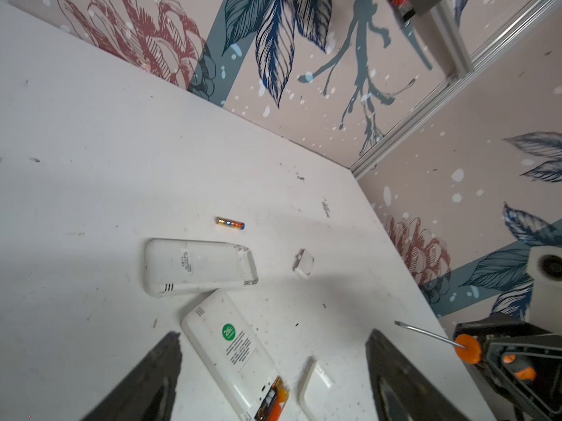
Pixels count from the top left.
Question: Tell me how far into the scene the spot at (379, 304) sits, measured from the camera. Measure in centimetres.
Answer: 49 centimetres

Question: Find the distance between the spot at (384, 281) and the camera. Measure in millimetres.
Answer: 554 millimetres

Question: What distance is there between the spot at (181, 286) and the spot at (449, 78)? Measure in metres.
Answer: 0.89 metres

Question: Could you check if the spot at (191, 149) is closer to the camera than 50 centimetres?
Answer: yes

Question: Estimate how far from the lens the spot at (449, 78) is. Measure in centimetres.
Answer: 72 centimetres

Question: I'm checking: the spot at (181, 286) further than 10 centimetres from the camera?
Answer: yes

